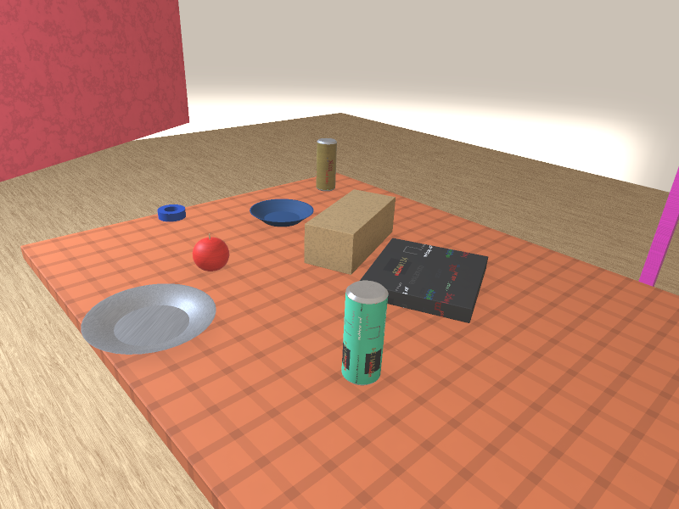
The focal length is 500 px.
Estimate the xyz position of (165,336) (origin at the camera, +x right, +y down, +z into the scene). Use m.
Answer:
(-0.255, 0.120, 0.732)

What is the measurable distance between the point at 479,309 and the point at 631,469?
1.098ft

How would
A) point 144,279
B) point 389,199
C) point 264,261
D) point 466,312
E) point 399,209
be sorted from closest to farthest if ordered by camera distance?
point 466,312, point 144,279, point 264,261, point 389,199, point 399,209

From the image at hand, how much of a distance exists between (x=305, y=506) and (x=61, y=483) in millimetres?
1380

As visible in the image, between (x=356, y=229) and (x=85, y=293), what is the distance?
0.478 meters

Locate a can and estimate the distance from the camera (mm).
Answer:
(363, 332), 617 mm

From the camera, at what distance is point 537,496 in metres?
0.517

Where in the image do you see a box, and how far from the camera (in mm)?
(429, 278), 873 mm

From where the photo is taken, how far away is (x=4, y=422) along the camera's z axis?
1728 millimetres

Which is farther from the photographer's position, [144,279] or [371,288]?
[144,279]

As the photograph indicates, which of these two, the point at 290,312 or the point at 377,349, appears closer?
the point at 377,349

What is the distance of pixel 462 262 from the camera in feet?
3.066

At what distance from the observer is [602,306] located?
0.865m

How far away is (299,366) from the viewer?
0.690 metres

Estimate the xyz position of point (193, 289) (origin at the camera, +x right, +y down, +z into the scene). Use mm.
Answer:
(-242, 58, 823)

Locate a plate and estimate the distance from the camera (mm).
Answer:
(282, 211), 1194 mm

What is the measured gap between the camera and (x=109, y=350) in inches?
26.41

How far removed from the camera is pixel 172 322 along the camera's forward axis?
30.07 inches

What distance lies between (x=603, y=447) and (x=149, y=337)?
0.613 m

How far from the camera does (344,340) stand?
64.6 centimetres
